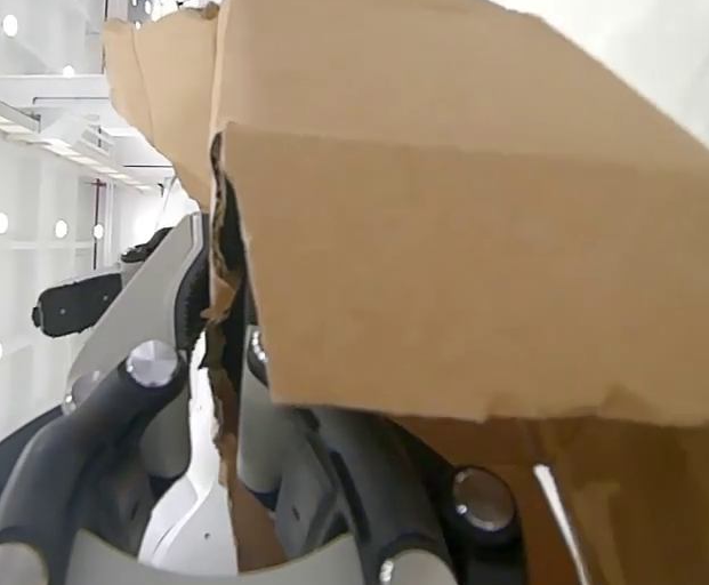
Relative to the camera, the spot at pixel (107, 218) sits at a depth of 6864 mm.
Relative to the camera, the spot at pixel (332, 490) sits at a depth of 80 mm.
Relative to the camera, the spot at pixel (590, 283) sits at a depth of 78 mm.
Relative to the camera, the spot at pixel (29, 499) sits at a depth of 63 mm.
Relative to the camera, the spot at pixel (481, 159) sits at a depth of 80 mm.
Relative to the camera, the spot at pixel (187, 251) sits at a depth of 107 mm.
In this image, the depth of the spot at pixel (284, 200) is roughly 70 mm.
